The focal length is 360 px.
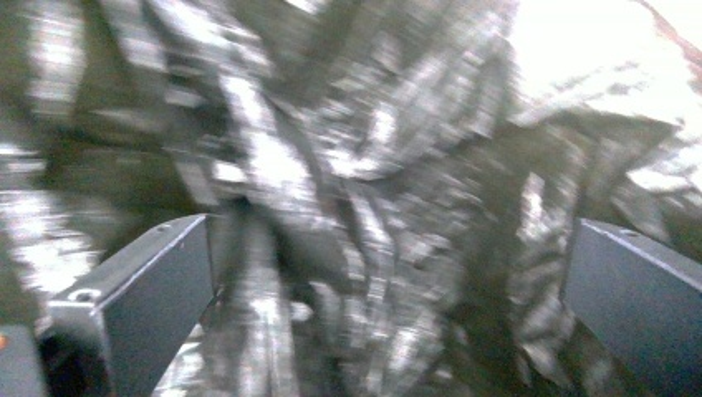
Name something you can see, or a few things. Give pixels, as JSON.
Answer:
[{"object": "crinkled bin liner", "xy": [365, 199]}]

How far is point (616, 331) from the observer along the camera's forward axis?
7.8 cm
